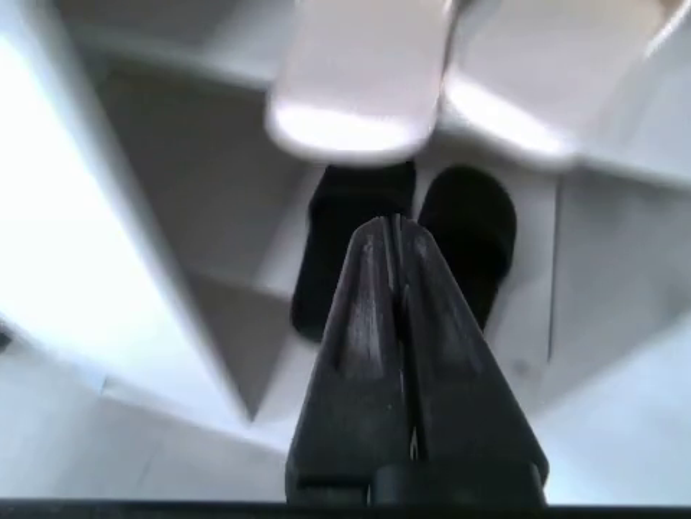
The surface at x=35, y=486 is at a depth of 65 cm.
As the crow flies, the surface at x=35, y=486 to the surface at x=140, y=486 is 14 cm.
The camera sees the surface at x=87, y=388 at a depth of 71 cm.
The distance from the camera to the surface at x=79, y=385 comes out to 72 cm.
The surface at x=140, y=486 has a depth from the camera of 64 cm.
